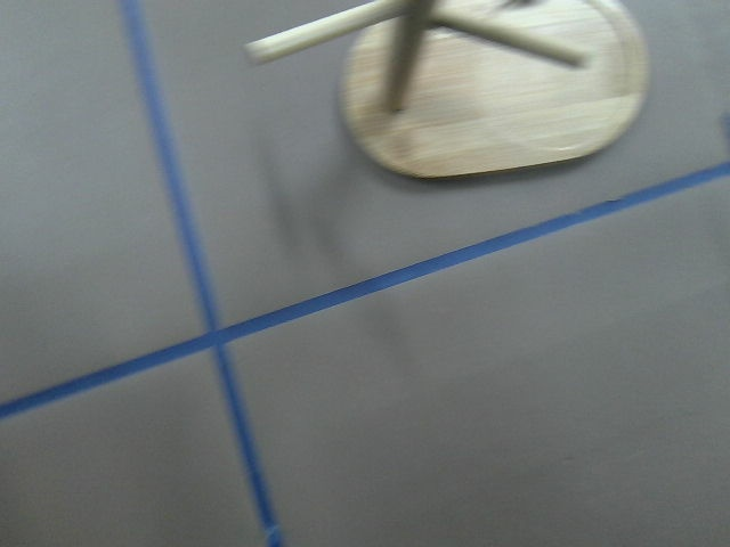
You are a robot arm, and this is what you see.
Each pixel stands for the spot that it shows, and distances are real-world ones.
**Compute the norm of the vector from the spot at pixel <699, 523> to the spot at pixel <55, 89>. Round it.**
I get 55cm.

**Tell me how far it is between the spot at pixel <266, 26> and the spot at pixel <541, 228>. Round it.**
Best guess: 25cm.

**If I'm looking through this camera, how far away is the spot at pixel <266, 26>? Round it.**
About 39cm from the camera.

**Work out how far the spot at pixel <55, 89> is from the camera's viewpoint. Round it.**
Roughly 38cm.

